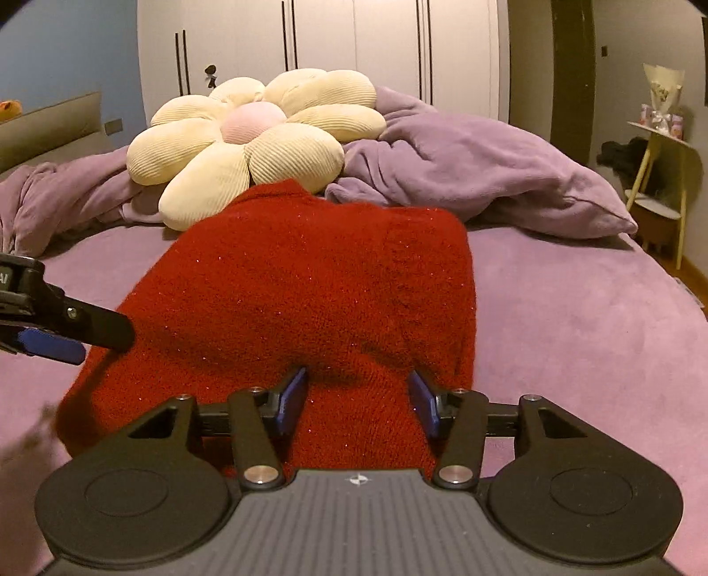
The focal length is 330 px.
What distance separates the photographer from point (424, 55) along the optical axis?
146.8 centimetres

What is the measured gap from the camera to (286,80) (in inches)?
25.23

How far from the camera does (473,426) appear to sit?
0.248ft

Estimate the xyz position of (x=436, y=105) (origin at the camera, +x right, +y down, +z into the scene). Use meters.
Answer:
(0.452, -1.130, 1.639)

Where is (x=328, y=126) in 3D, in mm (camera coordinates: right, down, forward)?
(-52, -300, 511)

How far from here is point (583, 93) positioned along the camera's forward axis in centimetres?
192.2

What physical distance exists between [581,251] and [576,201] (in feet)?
0.202

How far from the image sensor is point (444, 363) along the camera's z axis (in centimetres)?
13.9

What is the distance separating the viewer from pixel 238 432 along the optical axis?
7.3 cm

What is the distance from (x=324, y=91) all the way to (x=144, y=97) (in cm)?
219.1

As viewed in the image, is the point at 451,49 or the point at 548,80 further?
the point at 548,80

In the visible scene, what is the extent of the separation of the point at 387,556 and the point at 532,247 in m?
0.370

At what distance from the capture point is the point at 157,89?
1698 millimetres

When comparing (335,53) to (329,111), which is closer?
(329,111)

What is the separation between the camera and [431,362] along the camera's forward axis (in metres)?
0.140

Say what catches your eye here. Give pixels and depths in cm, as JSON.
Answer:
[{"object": "cream flower-shaped cushion", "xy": [248, 132], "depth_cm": 55.3}, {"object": "purple bed cover", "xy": [575, 319], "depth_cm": 23.5}, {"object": "rumpled purple blanket", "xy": [478, 173], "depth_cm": 37.0}]

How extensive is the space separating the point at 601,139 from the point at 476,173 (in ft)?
8.389

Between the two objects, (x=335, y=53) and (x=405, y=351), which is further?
(x=335, y=53)
